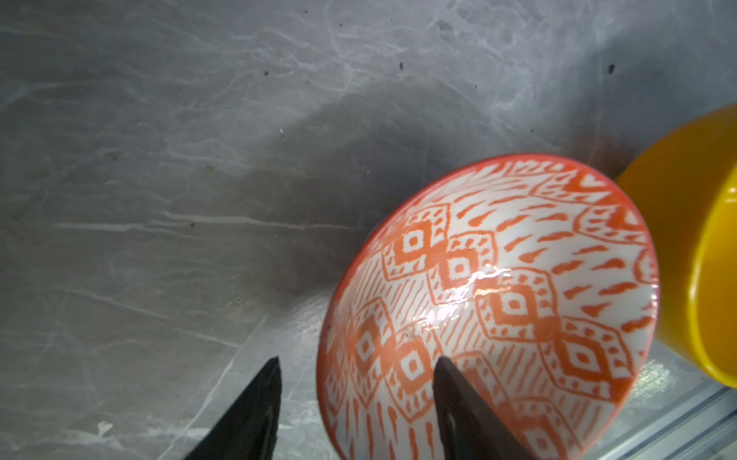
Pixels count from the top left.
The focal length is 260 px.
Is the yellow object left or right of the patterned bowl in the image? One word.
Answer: Right
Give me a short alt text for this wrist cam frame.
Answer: Gripper over a patterned bowl
Which of these is closer to the viewer: the spot at column 90, row 49 or the spot at column 655, row 409?
Answer: The spot at column 90, row 49
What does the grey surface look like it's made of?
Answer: It looks like stone or a marble-effect laminate, with pale veins running through it.
